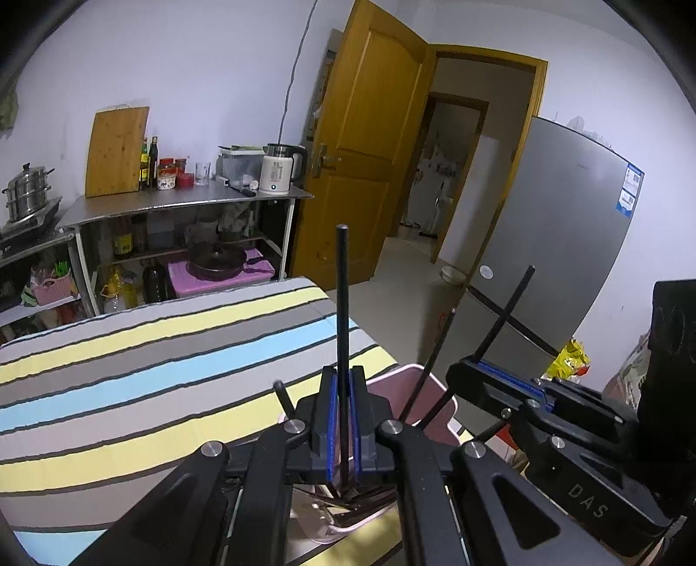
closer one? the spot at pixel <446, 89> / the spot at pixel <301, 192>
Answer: spot at pixel <301, 192>
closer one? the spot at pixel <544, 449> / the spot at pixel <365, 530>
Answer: spot at pixel <544, 449>
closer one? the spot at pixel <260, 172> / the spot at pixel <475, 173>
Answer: spot at pixel <260, 172>
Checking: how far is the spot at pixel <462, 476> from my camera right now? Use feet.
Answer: 0.2
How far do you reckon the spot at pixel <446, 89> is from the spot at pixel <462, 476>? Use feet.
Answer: 11.4
